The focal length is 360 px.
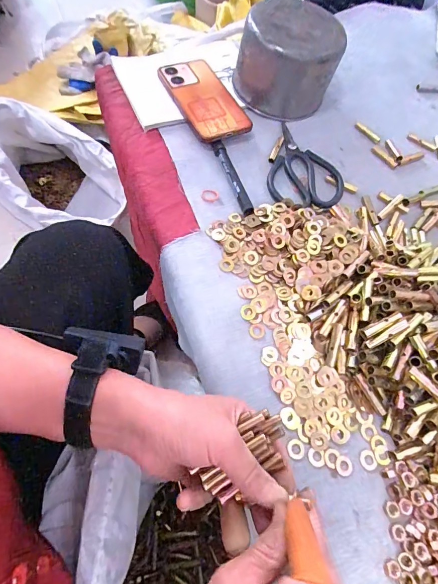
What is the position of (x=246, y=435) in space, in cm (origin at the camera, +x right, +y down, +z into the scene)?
(2.1, 11.0, 28.1)

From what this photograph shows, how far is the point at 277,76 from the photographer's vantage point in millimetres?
447

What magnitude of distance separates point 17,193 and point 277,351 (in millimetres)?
529

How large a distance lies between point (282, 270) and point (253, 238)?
0.163 ft

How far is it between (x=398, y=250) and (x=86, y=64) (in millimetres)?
789

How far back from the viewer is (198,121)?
1.448 ft

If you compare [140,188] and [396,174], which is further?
[396,174]

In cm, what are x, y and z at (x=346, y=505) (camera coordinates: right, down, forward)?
(11.0, 18.4, 32.0)

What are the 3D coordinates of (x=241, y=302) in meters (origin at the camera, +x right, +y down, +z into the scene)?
(0.024, 0.010, 0.379)

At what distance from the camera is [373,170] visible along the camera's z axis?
1.573ft

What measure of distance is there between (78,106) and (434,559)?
93.0 centimetres

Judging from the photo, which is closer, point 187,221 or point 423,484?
point 423,484

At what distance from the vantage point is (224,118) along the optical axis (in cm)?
44.7

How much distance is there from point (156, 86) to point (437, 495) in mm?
619

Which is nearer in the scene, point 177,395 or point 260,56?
point 177,395

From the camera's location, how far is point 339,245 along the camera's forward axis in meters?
0.395

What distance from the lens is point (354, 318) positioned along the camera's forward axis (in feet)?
1.201

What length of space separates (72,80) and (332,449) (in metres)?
0.892

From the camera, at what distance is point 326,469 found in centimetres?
32.9

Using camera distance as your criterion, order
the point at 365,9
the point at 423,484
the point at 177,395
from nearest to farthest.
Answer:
the point at 177,395 < the point at 423,484 < the point at 365,9

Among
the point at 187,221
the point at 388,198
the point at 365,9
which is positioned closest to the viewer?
the point at 187,221

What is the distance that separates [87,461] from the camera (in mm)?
378

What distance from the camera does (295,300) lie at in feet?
1.245
